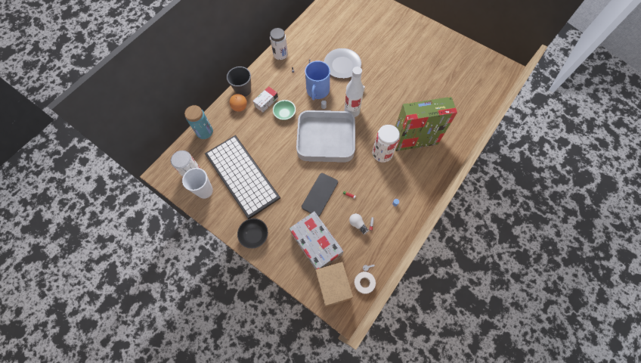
1. Which one is deeper in the image, the box @ (x=334, y=284) or the bottle @ (x=354, y=93)?
the bottle
2. What depth does the camera see the tray @ (x=326, y=136) at in centimeters? Roughly is fine.
approx. 134 cm
3. How far does the jar @ (x=385, y=143) lie from the point of view of this shot in centimeters? Roughly is fine.
approx. 117 cm
4. How much distance separates the camera from the spot at (x=596, y=204) in centimeters? Roughly is fine.
approx. 205 cm
5. Based on this photo, what's the distance between the box @ (x=334, y=284) and the tray @ (x=326, y=136) in centimeters? Roughly is fine.
approx. 54 cm
6. Find the distance between the bottle @ (x=354, y=93) and the jar @ (x=385, y=143). In centimeters, please. Roughly is fine.
approx. 21 cm
7. Is the spot at (x=71, y=218) nearer the camera than the spot at (x=270, y=91) is?
no
8. does the spot at (x=245, y=207) exceed 70 cm in distance from the camera
yes
